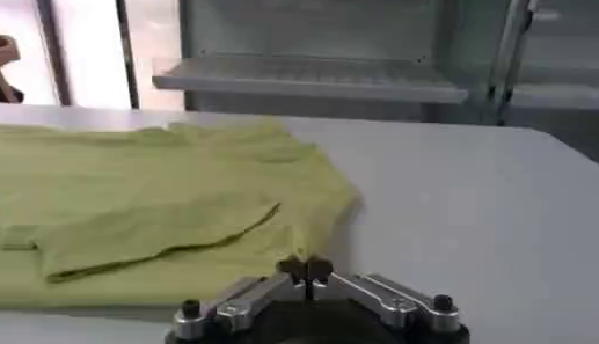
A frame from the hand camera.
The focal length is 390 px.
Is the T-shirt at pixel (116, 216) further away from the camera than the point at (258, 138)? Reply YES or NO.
NO.
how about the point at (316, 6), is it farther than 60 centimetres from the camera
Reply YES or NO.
YES.
